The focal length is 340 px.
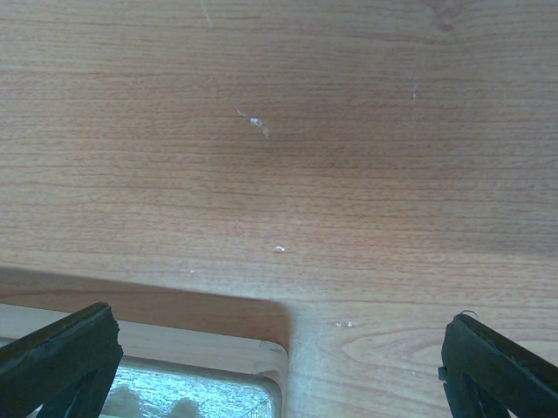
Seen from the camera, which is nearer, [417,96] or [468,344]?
[468,344]

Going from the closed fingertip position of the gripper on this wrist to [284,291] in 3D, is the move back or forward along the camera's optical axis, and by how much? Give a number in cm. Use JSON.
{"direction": "forward", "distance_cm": 3.6}

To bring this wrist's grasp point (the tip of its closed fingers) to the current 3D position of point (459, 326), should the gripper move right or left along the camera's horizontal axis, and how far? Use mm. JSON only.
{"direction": "right", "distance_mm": 45}

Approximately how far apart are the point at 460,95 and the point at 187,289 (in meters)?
0.121

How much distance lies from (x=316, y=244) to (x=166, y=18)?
0.316 feet

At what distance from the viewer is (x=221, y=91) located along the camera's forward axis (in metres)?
0.121

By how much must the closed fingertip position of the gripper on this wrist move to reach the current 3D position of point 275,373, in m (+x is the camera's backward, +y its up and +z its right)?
(-0.023, -0.023, -0.003)

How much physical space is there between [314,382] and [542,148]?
0.119 meters

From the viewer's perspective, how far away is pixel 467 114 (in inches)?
4.43

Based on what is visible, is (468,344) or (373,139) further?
(373,139)

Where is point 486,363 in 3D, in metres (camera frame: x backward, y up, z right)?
(-0.076, -0.035, 0.046)

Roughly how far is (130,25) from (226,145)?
0.179 ft

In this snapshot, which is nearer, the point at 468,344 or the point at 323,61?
the point at 468,344

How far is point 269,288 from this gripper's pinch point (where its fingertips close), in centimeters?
3.7

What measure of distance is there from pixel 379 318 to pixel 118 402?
0.099 metres

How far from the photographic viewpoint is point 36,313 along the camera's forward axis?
5.63 inches

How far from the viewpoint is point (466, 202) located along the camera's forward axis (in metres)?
0.117

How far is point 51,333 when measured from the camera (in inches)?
2.93

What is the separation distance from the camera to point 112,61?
124 mm

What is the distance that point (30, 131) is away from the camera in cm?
13.2

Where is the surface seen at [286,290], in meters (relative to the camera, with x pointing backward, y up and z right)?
(-0.131, -0.031, 0.003)

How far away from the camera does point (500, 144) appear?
11.3cm

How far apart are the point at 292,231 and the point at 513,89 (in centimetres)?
8.7

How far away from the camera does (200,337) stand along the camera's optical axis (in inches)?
5.31

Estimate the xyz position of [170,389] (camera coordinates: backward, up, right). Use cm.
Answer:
(-11.6, -6.2, -3.7)
